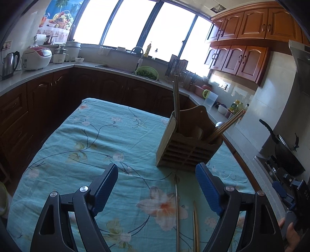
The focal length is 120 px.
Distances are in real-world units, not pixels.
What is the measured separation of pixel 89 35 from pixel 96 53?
1.457ft

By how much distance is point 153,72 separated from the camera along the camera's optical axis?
148.9 centimetres

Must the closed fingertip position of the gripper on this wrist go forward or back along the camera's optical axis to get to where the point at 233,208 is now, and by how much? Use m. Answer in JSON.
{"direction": "back", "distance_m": 0.081}

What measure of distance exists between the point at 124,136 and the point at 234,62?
1475 mm

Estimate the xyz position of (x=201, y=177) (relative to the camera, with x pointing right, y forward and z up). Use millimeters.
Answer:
(42, 97, -43)

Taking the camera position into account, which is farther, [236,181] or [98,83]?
[98,83]

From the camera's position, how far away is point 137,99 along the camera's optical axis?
1241mm

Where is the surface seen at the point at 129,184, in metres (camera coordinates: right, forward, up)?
(-0.050, 0.230, -0.114)

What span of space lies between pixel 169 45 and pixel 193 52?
0.387 metres

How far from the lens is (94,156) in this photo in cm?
26.0

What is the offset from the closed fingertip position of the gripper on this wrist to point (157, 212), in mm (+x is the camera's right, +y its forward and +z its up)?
(7, 58, -122)

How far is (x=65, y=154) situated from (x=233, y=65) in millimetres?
1613

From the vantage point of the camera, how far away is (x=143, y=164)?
0.296 m

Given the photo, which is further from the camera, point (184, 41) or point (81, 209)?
point (184, 41)

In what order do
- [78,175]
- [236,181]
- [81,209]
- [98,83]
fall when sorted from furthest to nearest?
[98,83]
[236,181]
[78,175]
[81,209]

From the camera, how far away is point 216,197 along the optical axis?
0.215ft

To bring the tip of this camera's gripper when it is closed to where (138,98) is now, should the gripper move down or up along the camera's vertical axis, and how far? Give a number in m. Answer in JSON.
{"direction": "up", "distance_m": 0.353}

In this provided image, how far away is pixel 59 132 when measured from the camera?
264 millimetres

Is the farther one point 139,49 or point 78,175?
point 139,49

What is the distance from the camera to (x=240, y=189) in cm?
31.3

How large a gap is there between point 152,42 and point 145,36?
0.147 meters

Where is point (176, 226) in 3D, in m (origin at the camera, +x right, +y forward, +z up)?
(0.041, 0.170, -0.180)

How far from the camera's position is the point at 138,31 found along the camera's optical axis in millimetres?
1387

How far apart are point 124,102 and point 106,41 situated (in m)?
1.199

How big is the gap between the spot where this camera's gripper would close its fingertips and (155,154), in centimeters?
21.6

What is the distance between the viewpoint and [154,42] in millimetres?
1472

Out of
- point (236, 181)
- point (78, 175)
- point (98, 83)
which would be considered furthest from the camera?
point (98, 83)
